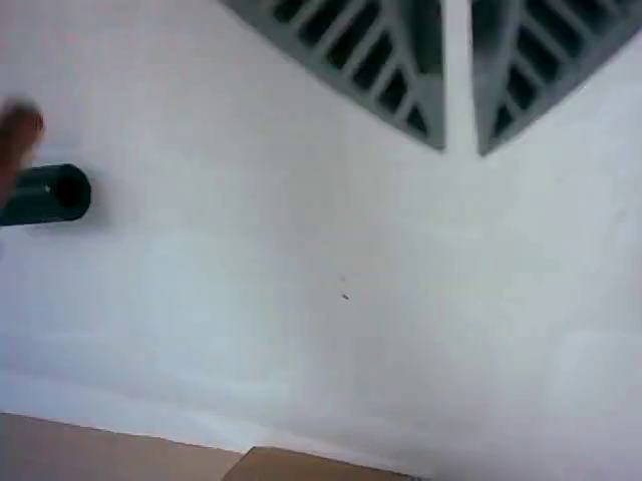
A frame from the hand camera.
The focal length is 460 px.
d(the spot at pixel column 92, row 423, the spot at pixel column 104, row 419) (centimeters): 0.6
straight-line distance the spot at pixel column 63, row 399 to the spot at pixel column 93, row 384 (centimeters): 1.6
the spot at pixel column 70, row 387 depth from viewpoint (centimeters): 21.4
